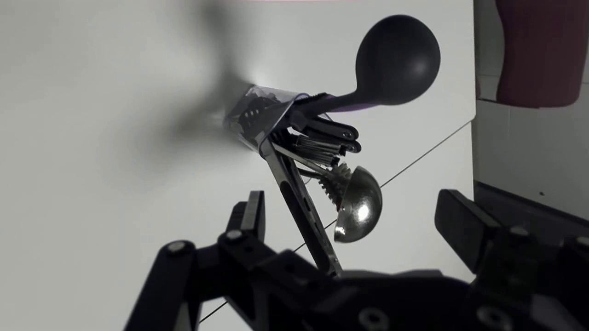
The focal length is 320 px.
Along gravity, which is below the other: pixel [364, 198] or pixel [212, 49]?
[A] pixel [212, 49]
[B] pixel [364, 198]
A

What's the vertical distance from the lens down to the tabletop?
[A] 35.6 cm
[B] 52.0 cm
B

